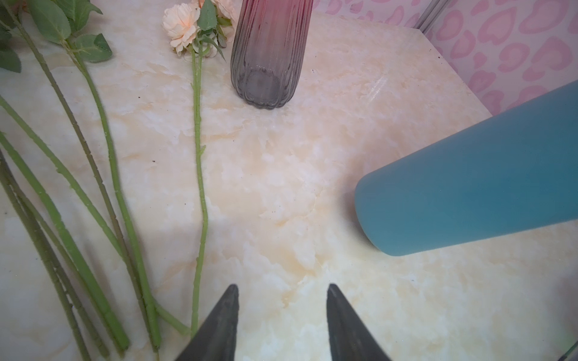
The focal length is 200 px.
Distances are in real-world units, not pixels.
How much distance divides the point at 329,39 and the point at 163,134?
0.414m

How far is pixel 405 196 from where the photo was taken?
0.588ft

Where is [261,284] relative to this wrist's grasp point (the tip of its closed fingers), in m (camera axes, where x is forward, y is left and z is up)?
(0.110, 0.019, -0.047)

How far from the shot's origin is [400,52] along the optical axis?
526mm

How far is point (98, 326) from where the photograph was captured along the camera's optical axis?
0.519 feet

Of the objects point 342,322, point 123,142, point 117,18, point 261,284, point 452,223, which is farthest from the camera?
point 117,18

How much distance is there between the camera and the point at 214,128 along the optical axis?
273mm

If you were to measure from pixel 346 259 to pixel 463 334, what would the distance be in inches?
6.17

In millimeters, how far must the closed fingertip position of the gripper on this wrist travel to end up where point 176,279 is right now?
139

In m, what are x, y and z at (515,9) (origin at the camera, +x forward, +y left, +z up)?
(0.486, -0.562, 0.383)

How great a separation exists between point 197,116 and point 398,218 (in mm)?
254

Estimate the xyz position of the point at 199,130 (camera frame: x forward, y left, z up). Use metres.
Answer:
(0.254, 0.103, 0.059)

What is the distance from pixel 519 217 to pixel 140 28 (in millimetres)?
495

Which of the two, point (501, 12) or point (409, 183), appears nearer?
point (409, 183)

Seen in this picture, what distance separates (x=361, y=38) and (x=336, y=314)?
0.594 metres

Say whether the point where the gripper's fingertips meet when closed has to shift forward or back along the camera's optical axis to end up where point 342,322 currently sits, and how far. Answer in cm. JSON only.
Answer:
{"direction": "back", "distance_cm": 2.4}

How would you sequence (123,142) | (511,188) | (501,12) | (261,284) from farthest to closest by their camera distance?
1. (501,12)
2. (123,142)
3. (261,284)
4. (511,188)

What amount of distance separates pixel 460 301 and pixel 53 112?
52.6cm

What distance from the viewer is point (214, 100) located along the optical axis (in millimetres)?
295

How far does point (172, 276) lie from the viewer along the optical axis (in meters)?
0.187

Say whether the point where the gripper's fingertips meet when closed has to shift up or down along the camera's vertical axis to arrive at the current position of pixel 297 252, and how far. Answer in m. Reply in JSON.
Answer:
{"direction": "down", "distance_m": 0.025}

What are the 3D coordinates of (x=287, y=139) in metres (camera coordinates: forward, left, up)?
(0.298, -0.009, 0.057)

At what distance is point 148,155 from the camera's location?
9.20 inches

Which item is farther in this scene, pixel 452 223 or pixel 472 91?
pixel 472 91

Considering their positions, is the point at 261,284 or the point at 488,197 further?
the point at 261,284

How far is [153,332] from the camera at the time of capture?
0.159 m

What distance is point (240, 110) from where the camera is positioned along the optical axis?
30.0cm
